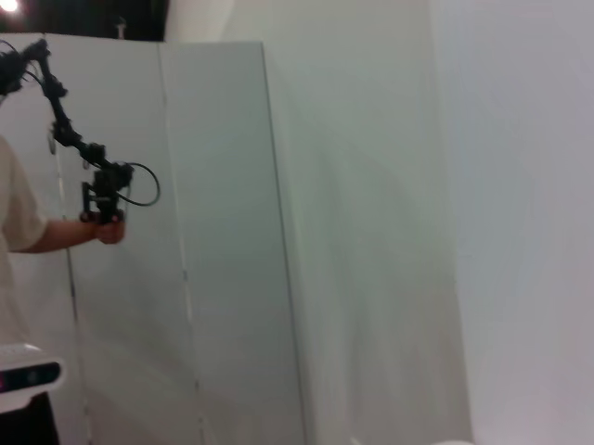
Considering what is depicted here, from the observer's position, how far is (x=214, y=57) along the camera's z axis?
217.0 centimetres

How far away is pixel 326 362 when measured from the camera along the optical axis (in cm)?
184.9

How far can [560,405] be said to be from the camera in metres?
0.614

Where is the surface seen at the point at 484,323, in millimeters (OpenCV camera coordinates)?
(237, 129, 737)

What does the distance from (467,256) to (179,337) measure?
151.7cm

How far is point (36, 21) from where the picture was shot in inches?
201.85

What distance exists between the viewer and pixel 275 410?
214.3cm

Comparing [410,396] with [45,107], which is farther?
[45,107]

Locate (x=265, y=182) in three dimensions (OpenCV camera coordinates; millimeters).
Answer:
(-146, -164, 2191)

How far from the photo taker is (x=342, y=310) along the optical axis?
164.7cm

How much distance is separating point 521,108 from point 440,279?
554mm

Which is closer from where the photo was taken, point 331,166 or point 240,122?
point 331,166

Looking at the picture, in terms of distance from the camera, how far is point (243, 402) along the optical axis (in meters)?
2.115

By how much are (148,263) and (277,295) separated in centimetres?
49.3

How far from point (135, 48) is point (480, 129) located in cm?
170.4

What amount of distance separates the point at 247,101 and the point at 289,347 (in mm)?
968

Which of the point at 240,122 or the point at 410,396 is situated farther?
the point at 240,122

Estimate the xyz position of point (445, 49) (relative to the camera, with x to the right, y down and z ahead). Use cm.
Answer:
(19.5, -23.9, 77.4)

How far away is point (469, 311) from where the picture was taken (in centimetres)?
76.9

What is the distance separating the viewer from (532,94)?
2.029 ft

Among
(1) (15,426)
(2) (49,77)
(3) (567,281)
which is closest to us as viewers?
(3) (567,281)

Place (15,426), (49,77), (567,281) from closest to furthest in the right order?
(567,281) → (15,426) → (49,77)

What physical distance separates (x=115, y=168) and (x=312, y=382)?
103.9cm
